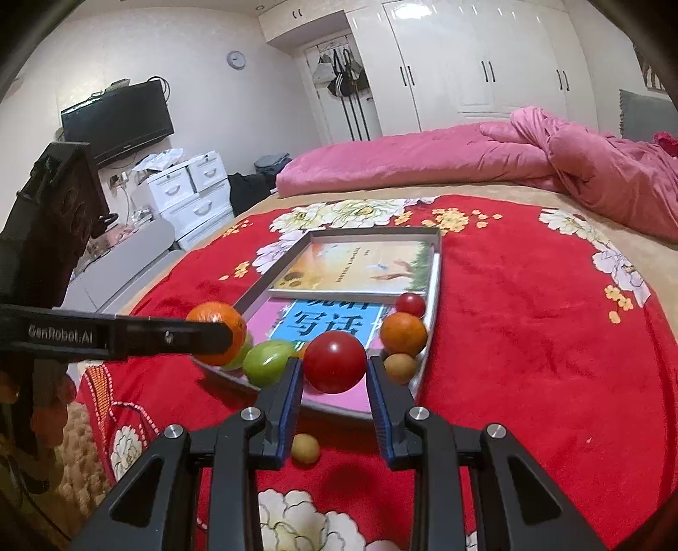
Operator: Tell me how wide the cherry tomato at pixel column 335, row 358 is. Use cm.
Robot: I'd estimate 2.9 cm.
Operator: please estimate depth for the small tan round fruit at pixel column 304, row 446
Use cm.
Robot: About 16.5 cm.
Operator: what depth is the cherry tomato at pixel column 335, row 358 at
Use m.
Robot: Approximately 0.108 m.
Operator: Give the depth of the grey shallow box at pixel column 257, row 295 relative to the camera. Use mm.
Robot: I'd say 338 mm.
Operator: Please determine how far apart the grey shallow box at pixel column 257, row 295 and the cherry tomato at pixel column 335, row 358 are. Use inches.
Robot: About 10.0 in, straight-line.
